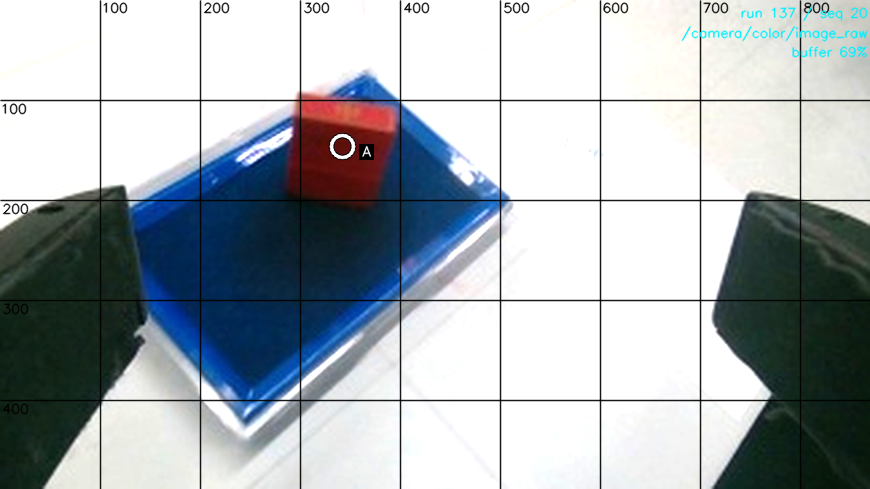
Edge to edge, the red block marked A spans 1.3 inches.
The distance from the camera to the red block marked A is 7.6 inches.
